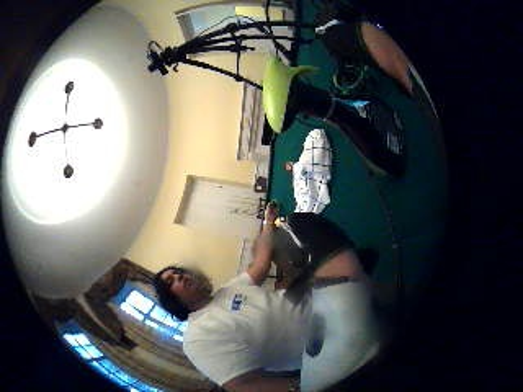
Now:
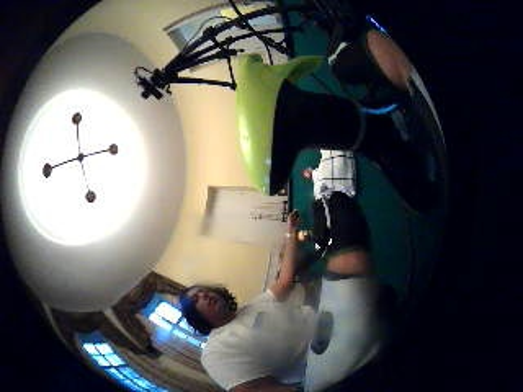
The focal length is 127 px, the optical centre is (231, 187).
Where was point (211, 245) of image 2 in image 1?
[185, 234]
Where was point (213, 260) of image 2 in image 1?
[186, 249]
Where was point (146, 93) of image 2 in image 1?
[152, 67]
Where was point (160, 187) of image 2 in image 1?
[138, 170]
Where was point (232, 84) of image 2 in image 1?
[236, 75]
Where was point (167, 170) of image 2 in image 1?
[147, 154]
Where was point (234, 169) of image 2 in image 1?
[215, 160]
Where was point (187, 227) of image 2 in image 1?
[161, 215]
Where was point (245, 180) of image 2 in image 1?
[225, 172]
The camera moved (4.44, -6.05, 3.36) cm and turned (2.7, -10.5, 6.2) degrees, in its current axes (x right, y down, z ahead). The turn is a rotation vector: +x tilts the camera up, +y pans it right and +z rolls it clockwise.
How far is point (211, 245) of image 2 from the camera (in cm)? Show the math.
Match in image 1: (185, 234)
Lens distortion: small
Corrected for the turn = (185, 234) rotated by (-2.7, 10.5, -6.2) degrees = (215, 242)
Parallax in x = 215 - 211 = 4 px, too small to triangulate
Depth: about 295.6 cm
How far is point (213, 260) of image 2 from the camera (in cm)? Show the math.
Match in image 1: (186, 249)
Lens distortion: too large to triangulate
Depth: about 270.3 cm
